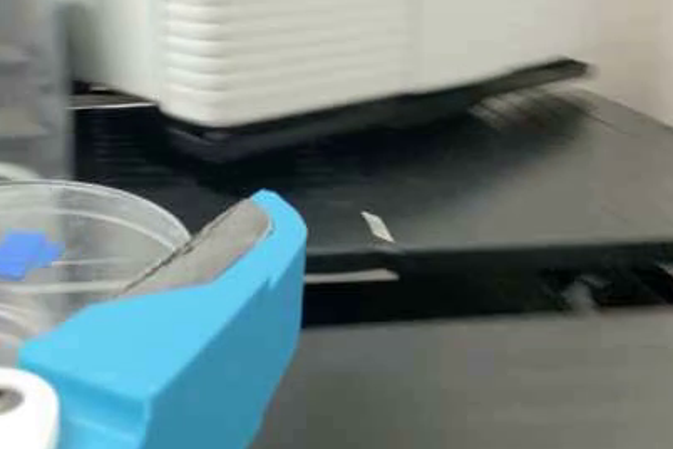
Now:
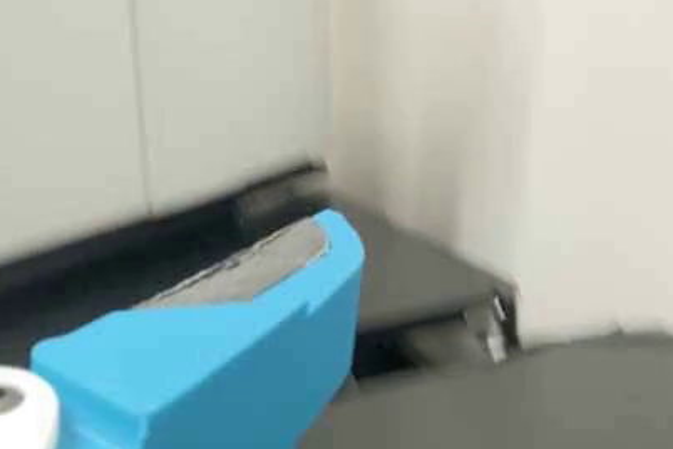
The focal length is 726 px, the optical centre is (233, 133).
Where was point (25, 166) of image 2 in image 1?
[298, 22]
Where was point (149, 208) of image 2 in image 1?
[410, 87]
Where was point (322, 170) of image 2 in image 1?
[587, 64]
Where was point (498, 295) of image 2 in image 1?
out of view
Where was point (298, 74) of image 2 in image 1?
out of view
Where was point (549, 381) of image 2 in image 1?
out of view
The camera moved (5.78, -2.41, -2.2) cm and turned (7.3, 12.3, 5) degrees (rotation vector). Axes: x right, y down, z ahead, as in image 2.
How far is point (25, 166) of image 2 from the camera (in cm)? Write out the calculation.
In image 1: (298, 22)
Lens distortion: small
With the camera's turn undone = (298, 22) rotated by (-7.3, -12.3, -5) degrees = (136, 117)
Disparity in x = 136 − 25 = 111 px
Pixels from centre = 136 − 233 = -97 px
Depth = (focal length × move right − pixels from centre × move ahead) ÷ disparity = (726 × 5.78 − (-97) × (-2.2)) ÷ 111 = (4196.28 − 213.4) ÷ 111 = 3982.88 ÷ 111 = 35.9 cm
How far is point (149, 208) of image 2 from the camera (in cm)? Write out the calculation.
In image 1: (410, 87)
Lens distortion: small
With the camera's turn undone = (410, 87) rotated by (-7.3, -12.3, -5) degrees = (250, 172)
Disparity in x = 250 − 149 = 101 px
Pixels from centre = 250 − 233 = 17 px
Depth = (focal length × move right − pixels from centre × move ahead) ÷ disparity = (726 × 5.78 − 17 × (-2.2)) ÷ 101 = (4196.28 − (-37.4)) ÷ 101 = 4233.68 ÷ 101 = 41.9 cm
